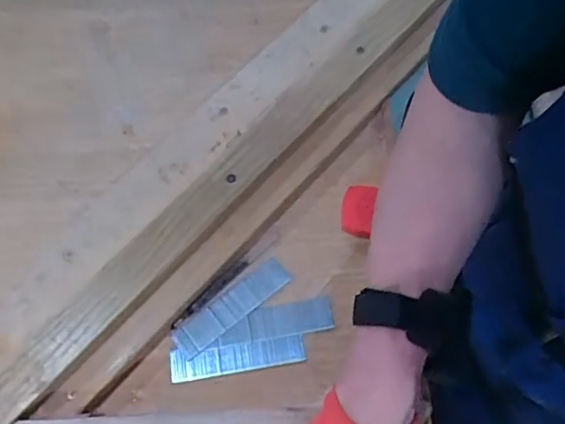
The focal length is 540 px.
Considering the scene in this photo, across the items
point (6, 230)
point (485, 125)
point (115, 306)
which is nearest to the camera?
point (485, 125)

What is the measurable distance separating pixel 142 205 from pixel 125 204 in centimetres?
1.6

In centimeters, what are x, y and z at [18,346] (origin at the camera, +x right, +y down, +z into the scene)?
(-21.8, 11.1, 45.1)

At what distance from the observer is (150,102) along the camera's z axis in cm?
54.1

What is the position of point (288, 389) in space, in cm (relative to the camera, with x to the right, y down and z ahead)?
(0.5, 15.4, 46.8)

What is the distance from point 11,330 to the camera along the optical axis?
0.456 meters

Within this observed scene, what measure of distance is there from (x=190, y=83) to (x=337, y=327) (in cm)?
29.6

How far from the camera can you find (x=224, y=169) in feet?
1.619

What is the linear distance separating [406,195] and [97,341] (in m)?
0.276

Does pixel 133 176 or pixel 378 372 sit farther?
pixel 133 176

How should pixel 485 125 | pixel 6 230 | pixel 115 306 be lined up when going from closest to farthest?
pixel 485 125, pixel 115 306, pixel 6 230

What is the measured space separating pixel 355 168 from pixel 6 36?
39.0 centimetres

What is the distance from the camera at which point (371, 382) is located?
359 millimetres

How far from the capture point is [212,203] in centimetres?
48.5

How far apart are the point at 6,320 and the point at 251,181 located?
0.239 meters

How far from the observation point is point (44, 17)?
1.939ft

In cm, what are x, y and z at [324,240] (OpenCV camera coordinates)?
(4.0, 2.7, 51.5)

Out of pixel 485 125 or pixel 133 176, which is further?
pixel 133 176

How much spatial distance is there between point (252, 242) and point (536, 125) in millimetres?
287

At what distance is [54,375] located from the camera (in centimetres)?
43.3

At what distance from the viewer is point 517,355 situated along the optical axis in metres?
0.431

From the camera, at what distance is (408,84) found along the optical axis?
569mm

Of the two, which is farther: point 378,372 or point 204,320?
point 204,320
